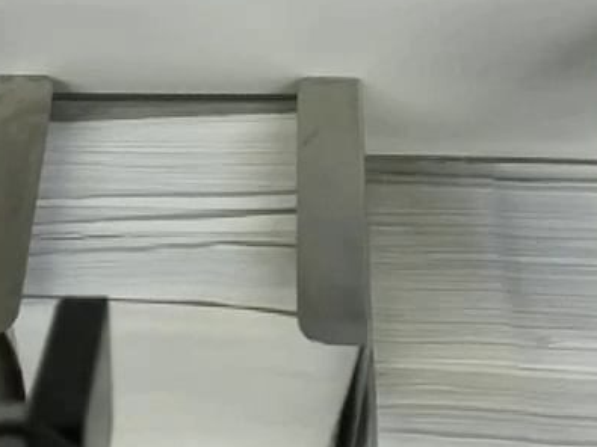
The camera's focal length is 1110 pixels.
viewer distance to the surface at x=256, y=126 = 41.0 cm.
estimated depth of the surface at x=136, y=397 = 42.2 cm.
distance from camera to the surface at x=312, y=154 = 39.7 cm.
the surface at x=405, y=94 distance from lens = 42.2 cm.
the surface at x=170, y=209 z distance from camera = 39.1 cm.
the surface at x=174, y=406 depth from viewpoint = 42.6 cm.
